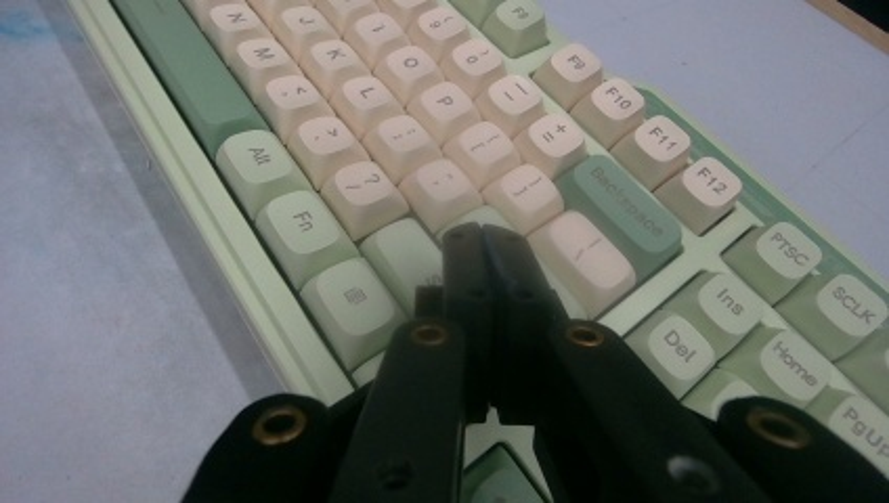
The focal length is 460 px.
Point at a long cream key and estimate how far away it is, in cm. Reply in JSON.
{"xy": [581, 256], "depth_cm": 11.6}
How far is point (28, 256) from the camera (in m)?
0.121
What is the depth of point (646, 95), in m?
0.158
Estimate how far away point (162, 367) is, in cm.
11.3
